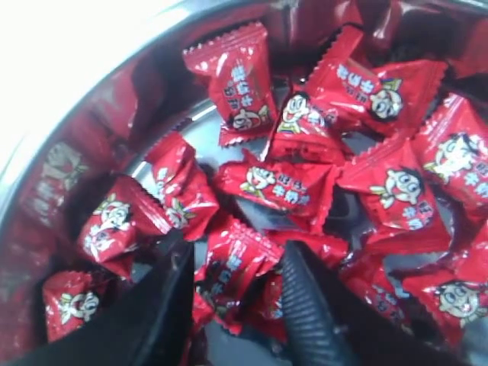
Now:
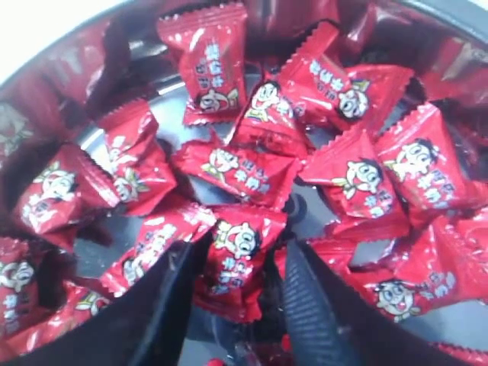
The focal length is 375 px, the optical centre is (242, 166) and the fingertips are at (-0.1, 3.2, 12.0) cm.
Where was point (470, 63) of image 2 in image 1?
out of view
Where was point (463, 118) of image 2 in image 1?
out of view
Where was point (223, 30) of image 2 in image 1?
[245, 51]
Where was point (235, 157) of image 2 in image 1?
[271, 173]
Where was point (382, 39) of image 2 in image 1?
[410, 32]
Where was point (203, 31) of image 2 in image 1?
[227, 55]
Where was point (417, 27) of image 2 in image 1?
[445, 14]
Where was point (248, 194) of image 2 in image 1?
[288, 207]
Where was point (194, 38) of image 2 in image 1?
[220, 63]
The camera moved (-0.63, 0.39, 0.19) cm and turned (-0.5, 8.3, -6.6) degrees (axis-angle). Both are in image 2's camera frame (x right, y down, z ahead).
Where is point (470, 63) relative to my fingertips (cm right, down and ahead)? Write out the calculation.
Match in image 1: out of view, so can't triangulate
Depth by eye ≈ 11.1 cm
Right of the camera ≈ 6.6 cm
Down from the camera ≈ -3.0 cm
Offset = (right, down, depth) - fingertips = (6.6, -3.0, 11.1) - (-0.1, 3.2, 12.0) = (6.7, -6.2, -0.9) cm
Is that point where the fingertips would close? no
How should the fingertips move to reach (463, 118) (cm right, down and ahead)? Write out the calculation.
Match in image 1: out of view, so can't triangulate
Depth by eye ≈ 12.7 cm
Right of the camera = (x - centre x) · depth / focal length = (463 - 242) · 12.7 / 375 = 7.5 cm
Down from the camera = (y - centre y) · depth / focal length = (118 - 166) · 12.7 / 375 = -1.6 cm
Offset = (right, down, depth) - fingertips = (7.5, -1.6, 12.7) - (-0.1, 3.2, 12.0) = (7.6, -4.8, 0.7) cm
Is that point where the fingertips would close? no
